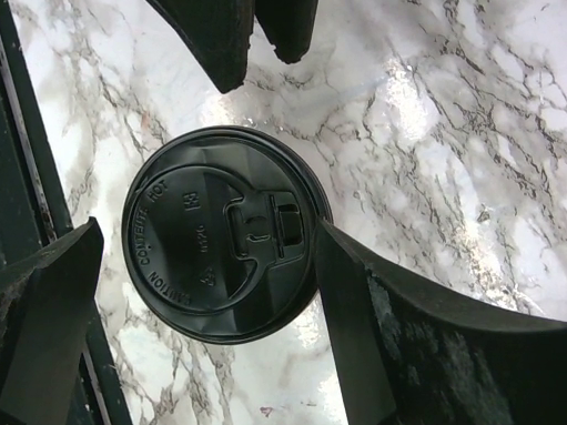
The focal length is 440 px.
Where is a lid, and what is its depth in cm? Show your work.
Position in the image: (224, 205)
Edge pixels: (202, 340), (244, 128)
Apparent size = √((244 - 202)² + (340 - 128)²) = 216 px
Real size ≈ 8.7 cm
Distance = focal length × real size / apparent size = 440 × 8.7 / 216 = 17.7 cm
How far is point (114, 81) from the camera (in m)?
0.34
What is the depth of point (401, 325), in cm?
7.8
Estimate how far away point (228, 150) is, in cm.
17.4
